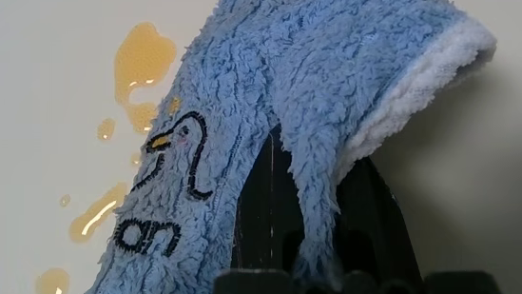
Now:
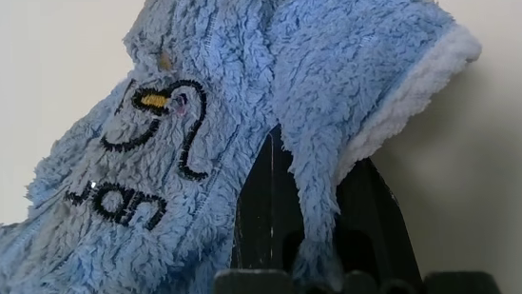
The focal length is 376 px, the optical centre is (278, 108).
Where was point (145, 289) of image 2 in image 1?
moved
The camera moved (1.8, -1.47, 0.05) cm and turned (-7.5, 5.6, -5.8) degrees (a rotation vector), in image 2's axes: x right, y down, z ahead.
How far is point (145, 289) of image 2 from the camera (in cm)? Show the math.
Same point in image 1: it moved, so can't triangulate
Estimated depth ≈ 8.4 cm
